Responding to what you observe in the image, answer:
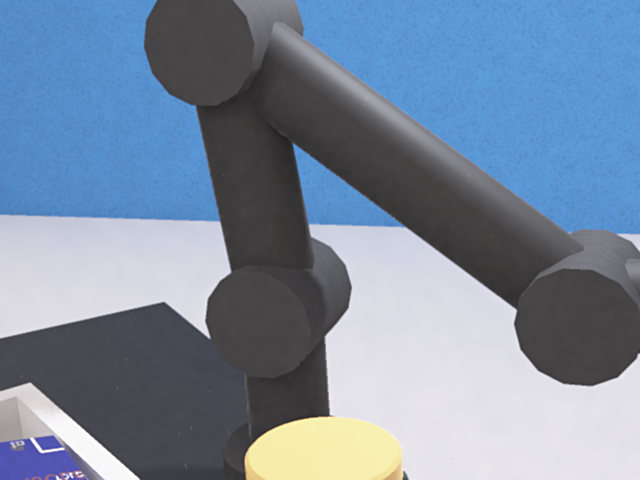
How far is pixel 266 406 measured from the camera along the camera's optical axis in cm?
72.4

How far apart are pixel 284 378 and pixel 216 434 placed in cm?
16.1

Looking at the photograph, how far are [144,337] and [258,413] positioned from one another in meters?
0.359

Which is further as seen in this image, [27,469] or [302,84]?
[302,84]

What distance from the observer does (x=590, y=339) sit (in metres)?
0.627

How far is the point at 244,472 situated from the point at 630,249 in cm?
29.8

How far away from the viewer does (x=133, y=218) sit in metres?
4.146

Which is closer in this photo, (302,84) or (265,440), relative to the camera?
(265,440)

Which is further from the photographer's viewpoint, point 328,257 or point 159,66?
point 328,257

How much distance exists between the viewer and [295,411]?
72.2 centimetres

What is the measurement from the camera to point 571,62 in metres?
3.464

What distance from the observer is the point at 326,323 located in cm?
71.2

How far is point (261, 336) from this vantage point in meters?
0.694

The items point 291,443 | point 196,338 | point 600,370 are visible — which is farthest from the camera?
point 196,338

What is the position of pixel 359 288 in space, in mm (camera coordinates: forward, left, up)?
(3210, -120, -148)

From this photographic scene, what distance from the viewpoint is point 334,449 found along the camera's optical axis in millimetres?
512

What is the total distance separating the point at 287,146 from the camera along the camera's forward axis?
0.689 metres

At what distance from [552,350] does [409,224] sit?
0.383 feet

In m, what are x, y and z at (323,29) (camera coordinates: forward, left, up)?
(3.686, -0.012, 0.736)

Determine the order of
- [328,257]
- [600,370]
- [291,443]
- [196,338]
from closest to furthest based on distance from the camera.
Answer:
[291,443] < [600,370] < [328,257] < [196,338]

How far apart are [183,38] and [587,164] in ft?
10.041

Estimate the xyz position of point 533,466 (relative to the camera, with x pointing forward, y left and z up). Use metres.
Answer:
(2.125, -0.430, -0.457)

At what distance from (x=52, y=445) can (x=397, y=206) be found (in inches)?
9.80
